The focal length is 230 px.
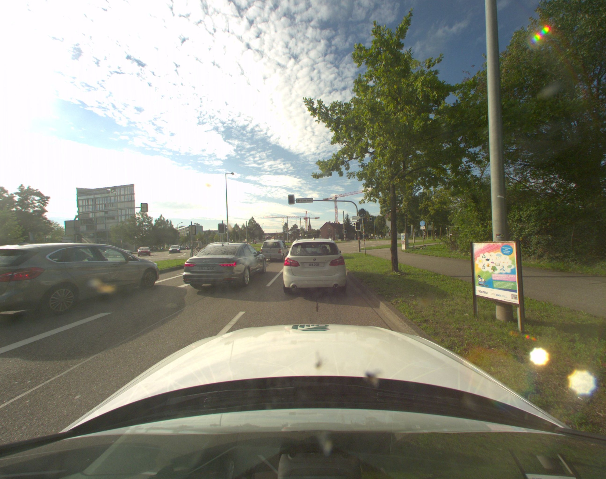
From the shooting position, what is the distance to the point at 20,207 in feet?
153

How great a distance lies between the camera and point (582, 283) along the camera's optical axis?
5263 mm

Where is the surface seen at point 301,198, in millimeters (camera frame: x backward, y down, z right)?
(-23831, -4113, -629)

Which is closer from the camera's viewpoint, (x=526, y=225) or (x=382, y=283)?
(x=382, y=283)

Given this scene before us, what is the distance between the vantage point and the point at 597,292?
459cm

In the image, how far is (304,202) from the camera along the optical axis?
77.6 feet

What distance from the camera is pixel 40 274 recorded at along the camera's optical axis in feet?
15.1

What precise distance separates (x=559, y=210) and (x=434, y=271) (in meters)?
4.17

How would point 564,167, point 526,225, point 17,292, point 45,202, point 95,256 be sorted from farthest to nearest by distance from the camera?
point 45,202 > point 526,225 > point 564,167 > point 95,256 > point 17,292

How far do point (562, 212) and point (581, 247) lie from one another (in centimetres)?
118

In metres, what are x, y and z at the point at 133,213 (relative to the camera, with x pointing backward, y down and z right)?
(-68.49, -7.23, -52.59)

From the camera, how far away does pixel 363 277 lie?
7.65 metres

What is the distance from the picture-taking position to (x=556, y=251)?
800cm

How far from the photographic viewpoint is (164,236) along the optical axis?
7637 cm

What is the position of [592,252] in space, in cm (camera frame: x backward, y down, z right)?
(-664, 42, 836)

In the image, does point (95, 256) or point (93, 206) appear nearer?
point (95, 256)

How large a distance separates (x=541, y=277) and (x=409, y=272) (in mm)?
3384

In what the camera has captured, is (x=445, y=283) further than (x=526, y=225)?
No

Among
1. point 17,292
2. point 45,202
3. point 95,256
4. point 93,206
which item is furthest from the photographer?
point 45,202

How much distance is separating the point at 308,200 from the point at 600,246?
1952 centimetres

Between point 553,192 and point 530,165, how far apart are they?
251cm

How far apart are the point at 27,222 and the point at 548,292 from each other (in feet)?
253

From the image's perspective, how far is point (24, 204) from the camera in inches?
1948
